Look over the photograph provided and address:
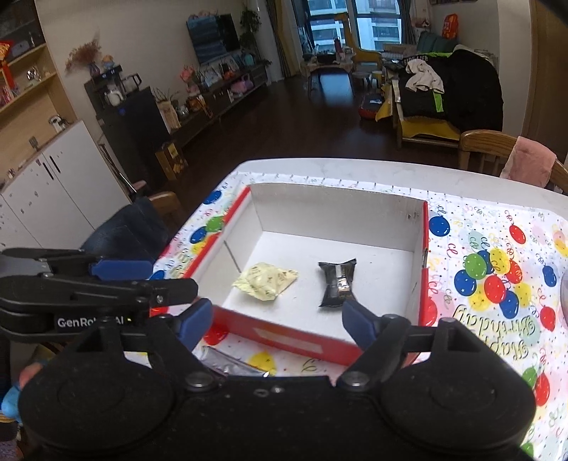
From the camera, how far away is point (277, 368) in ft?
1.040

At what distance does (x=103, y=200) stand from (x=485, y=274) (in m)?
2.224

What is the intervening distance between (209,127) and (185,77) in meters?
0.739

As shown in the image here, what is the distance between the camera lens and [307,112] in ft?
8.928

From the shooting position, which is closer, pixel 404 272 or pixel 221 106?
pixel 404 272

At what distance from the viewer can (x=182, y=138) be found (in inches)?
95.41

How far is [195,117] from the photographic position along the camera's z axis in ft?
8.434

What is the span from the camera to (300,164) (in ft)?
2.066

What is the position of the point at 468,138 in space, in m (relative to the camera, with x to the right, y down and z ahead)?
(0.563, -0.304, 0.593)

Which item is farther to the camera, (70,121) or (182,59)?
(182,59)

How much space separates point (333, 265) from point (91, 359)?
1.143 feet

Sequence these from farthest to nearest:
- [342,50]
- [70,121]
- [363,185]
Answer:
[342,50]
[70,121]
[363,185]

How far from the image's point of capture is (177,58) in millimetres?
2466

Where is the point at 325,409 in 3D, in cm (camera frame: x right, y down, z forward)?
(1.0, 3.5, 4.7)

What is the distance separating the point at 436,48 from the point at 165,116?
10.260 feet

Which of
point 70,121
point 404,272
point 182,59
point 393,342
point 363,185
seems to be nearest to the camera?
point 393,342

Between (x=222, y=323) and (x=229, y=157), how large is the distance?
221.5 cm

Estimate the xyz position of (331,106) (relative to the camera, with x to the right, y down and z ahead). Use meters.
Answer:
(0.617, -1.556, 2.746)

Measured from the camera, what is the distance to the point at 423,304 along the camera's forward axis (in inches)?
8.97

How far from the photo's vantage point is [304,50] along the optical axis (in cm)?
387.6

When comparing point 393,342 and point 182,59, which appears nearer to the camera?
point 393,342

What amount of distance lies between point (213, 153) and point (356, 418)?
2679mm

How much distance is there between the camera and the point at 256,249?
0.470 m
